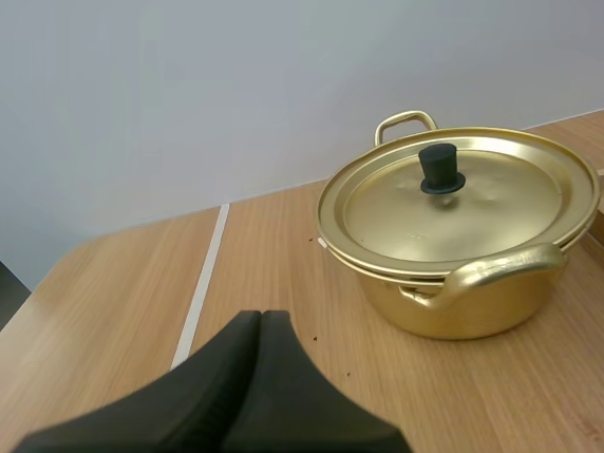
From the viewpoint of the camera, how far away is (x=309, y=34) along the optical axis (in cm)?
39.3

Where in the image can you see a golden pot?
(470, 279)

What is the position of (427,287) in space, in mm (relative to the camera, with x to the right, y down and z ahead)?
(63, 31, 207)

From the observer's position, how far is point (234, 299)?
0.349m

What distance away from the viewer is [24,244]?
1.775ft

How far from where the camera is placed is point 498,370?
0.760 feet

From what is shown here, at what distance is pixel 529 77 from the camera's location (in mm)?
419

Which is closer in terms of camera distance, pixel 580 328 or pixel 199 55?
pixel 580 328

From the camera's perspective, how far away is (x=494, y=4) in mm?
378

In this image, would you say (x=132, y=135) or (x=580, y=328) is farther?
(x=132, y=135)

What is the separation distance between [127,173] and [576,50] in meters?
0.499

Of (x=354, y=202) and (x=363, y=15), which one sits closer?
(x=354, y=202)

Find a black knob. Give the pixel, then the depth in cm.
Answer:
(441,168), 24.6 cm

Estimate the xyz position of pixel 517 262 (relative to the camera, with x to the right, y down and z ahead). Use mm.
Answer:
(91, 15, 170)

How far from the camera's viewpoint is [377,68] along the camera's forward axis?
41.3cm

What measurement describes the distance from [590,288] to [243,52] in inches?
13.90

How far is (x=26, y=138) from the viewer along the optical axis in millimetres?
454

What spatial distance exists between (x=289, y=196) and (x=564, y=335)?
1.008 ft

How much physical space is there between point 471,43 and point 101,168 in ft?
1.386
